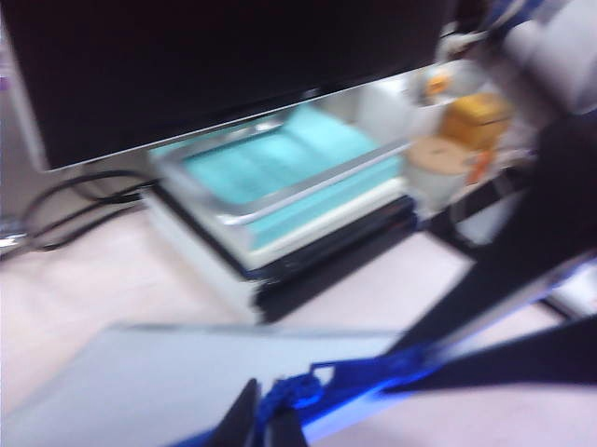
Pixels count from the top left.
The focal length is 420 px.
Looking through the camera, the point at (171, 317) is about 0.425 m away.
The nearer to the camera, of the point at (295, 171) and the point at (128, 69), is the point at (128, 69).
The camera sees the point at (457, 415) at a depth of 0.381 m.
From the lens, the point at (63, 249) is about 0.476 m away.
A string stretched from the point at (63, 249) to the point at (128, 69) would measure 0.269 m.
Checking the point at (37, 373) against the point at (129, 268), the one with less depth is the point at (37, 373).
